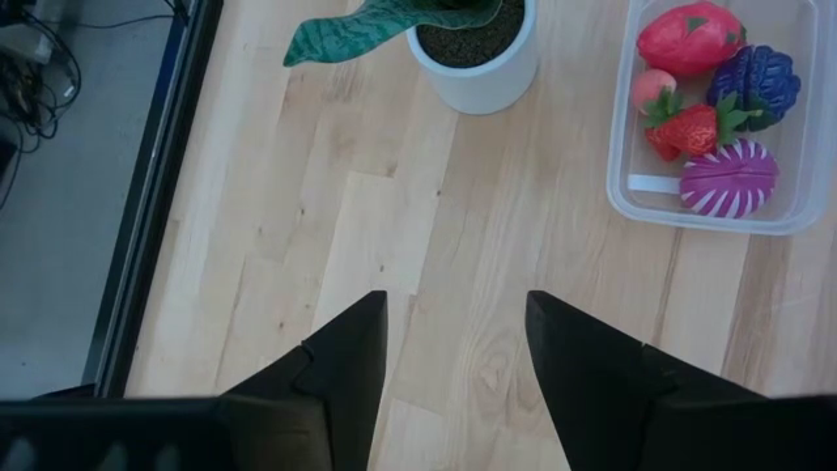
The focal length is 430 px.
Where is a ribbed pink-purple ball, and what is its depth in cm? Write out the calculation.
Location: (727, 182)
Edges: (716, 149), (743, 216)
Apparent size = sqrt((743 - 716)^2 + (216 - 149)^2) = 72 px
Real size ≈ 4.8 cm
Depth = focal length * real size / apparent size = 430 * 4.8 / 72 = 28.7 cm
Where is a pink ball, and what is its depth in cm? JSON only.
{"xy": [655, 79], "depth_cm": 30.4}
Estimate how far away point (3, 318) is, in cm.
179.8
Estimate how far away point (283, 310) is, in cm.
41.3
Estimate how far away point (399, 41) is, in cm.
40.4
